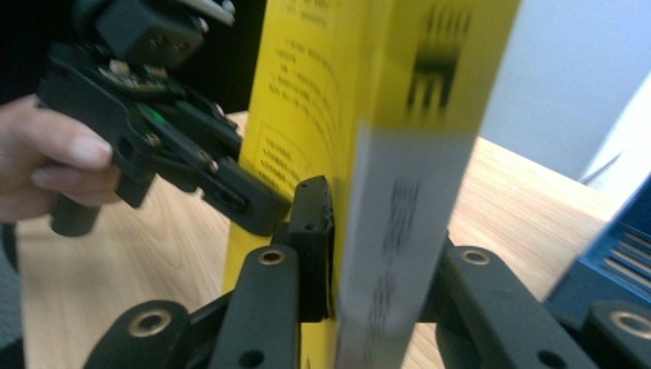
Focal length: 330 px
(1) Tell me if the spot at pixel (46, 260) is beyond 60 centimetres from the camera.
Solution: Nope.
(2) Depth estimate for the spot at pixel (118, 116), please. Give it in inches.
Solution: Around 5.9 inches.
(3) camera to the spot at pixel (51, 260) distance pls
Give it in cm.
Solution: Around 26.8 centimetres.
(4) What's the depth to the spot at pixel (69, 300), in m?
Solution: Around 0.240 metres.
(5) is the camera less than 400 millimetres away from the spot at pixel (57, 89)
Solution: Yep.
